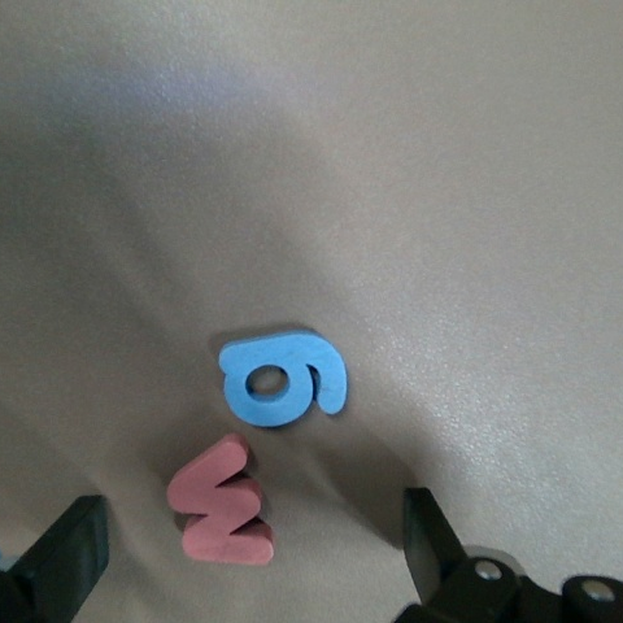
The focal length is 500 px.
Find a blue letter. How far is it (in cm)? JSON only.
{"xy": [283, 377], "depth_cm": 14.1}
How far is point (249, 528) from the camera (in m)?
0.141
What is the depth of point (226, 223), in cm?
13.8
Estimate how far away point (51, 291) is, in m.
0.138
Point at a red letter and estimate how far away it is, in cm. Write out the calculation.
Position in the image: (222, 518)
Edges: (201, 453), (234, 563)
Size in the image = √((234 − 201)² + (563 − 453)²) = 115 px
Actual size ≈ 3.2 cm
Distance from the camera = focal length × actual size / size in the image = 500 × 3.2 / 115 = 13.9 cm
